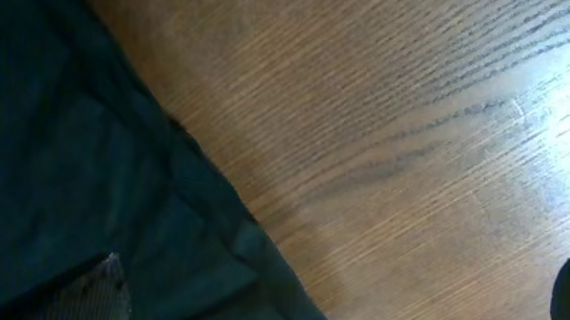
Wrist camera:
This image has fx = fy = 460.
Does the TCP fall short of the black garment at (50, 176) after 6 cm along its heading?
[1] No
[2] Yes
[2] Yes
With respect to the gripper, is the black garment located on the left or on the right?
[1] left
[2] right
[1] left
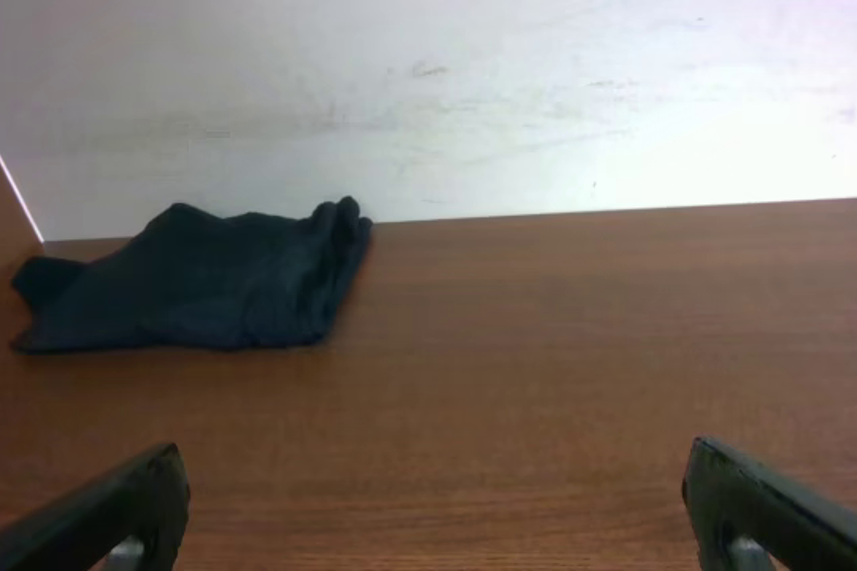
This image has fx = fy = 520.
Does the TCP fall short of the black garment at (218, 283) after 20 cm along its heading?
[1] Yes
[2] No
[1] Yes
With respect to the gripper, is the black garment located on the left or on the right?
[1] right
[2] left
[2] left
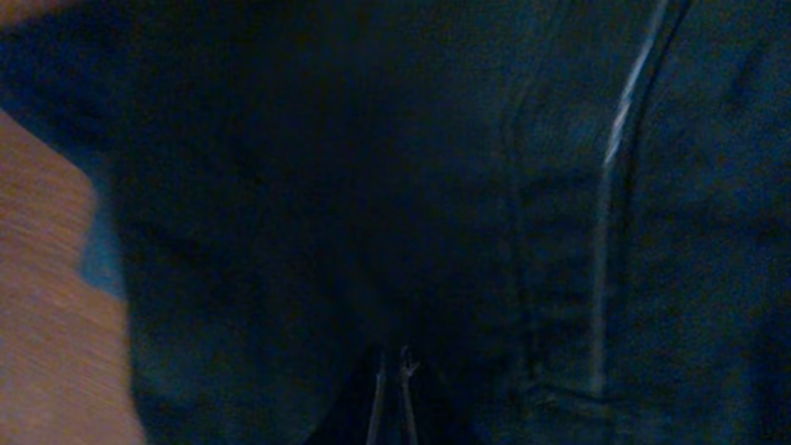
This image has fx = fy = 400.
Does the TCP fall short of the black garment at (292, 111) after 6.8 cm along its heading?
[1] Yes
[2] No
[1] Yes
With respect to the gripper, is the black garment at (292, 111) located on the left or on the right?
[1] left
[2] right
[1] left
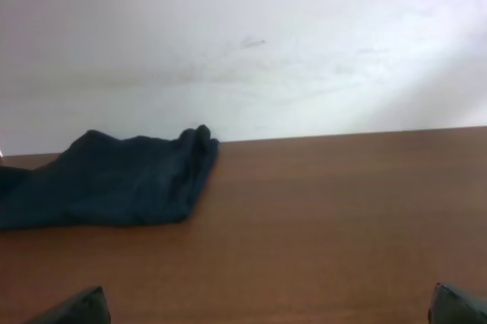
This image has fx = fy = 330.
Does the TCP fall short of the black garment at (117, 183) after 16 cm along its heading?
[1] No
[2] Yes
[2] Yes
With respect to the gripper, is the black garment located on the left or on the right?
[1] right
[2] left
[2] left
